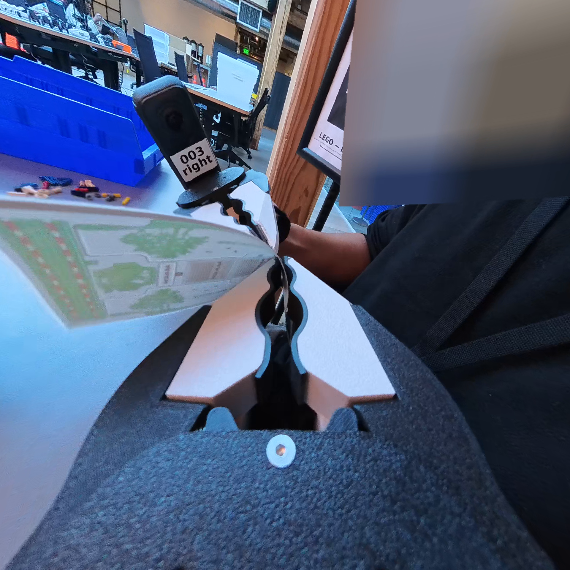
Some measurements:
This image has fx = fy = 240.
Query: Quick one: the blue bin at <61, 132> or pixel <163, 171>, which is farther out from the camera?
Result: pixel <163, 171>
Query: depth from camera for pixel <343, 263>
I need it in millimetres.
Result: 374 mm
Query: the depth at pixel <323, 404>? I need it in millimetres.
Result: 70 mm
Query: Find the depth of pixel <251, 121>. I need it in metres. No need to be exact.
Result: 2.97 m
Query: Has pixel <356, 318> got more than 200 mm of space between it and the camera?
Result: no
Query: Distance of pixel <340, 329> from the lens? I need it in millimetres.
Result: 85 mm
